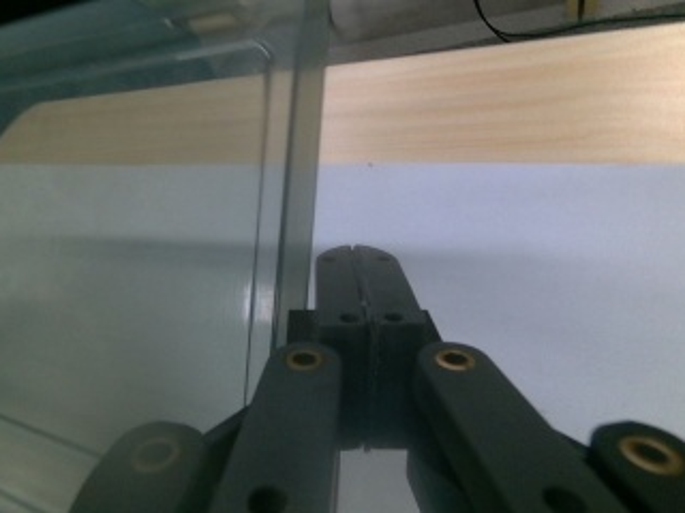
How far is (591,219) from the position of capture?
0.150 metres

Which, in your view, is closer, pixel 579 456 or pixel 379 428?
pixel 579 456

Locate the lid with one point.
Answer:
(73, 266)

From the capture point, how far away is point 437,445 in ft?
0.214

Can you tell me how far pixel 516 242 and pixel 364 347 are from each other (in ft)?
0.314

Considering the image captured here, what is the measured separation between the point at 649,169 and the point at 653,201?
0.043 feet

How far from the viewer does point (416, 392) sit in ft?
0.229

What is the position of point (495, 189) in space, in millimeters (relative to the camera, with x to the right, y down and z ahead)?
(53, -24, 168)

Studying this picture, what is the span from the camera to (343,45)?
157.4 centimetres

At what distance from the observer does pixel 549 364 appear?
0.427ft

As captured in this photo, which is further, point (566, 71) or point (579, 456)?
point (566, 71)

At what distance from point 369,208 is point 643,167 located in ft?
0.296

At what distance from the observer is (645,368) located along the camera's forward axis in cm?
12.3

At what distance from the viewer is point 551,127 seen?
205 millimetres

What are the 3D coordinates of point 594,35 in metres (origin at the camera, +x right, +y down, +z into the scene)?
(0.119, -0.105, 0.228)

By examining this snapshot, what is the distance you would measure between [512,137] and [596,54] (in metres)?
0.060

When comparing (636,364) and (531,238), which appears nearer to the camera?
(636,364)

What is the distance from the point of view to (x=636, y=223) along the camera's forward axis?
0.145 metres
